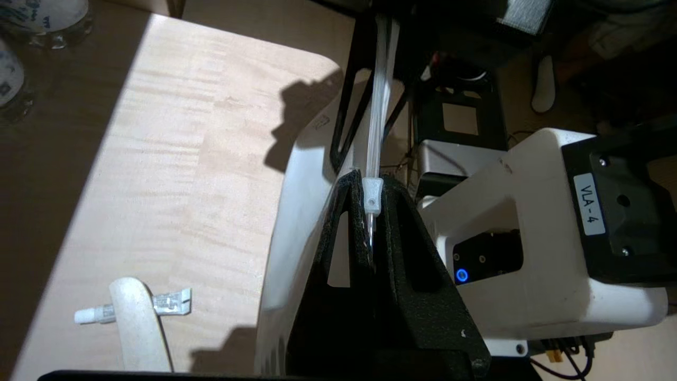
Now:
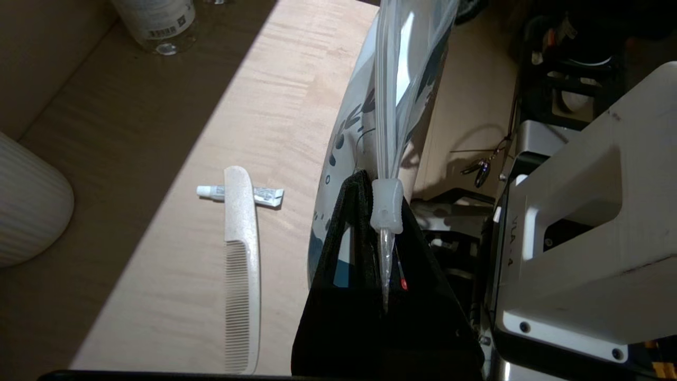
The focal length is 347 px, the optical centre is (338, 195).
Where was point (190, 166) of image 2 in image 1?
[59, 283]
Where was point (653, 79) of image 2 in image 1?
[537, 141]
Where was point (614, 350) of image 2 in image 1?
[518, 346]
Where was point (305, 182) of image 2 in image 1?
[215, 273]
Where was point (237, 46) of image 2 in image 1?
[97, 107]
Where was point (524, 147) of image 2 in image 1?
[426, 168]
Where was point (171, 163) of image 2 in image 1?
[28, 284]
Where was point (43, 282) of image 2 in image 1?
out of view
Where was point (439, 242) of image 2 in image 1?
hidden
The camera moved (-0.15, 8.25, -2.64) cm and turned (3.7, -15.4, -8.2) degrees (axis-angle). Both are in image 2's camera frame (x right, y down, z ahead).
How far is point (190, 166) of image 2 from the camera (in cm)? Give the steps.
Same point in image 1: (59, 283)
Lens distortion: small
Without the rotation = (59, 283) rotated by (-3.7, 15.4, 8.2) degrees = (176, 262)
Parallax in y = 262 - 166 = 96 px
Pixels from centre = 262 - 195 = 67 px
Depth = (focal length * move down - pixels from centre * move ahead) / parallax = (347 * 8.25 - 67 * (-2.64)) / 96 = (2862.75 - (-176.88)) / 96 = 3039.63 / 96 = 31.7 cm
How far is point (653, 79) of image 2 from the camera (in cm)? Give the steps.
Same point in image 1: (537, 141)
Lens distortion: small
Without the rotation = (537, 141) rotated by (-3.7, 15.4, 8.2) degrees = (692, 197)
Parallax in y = 197 - 79 = 118 px
Pixels from centre = 197 - 195 = 2 px
Depth = (focal length * move down - pixels from centre * move ahead) / parallax = (347 * 8.25 - 2 * (-2.64)) / 118 = (2862.75 - (-5.28)) / 118 = 2868.03 / 118 = 24.3 cm
